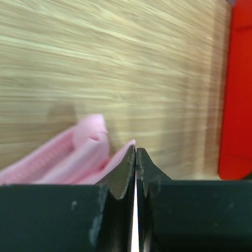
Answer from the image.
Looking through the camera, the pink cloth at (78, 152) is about 14.4 cm away.
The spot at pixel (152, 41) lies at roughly 19.3 cm from the camera.
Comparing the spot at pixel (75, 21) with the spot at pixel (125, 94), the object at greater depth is the spot at pixel (125, 94).
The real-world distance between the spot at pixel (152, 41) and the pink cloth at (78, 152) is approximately 12.4 cm.
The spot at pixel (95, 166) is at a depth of 15.5 cm.
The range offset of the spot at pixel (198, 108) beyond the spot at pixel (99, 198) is 21.9 cm.
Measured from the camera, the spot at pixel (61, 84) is 14.5 cm away.
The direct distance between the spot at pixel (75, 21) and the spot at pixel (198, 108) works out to 17.1 cm.
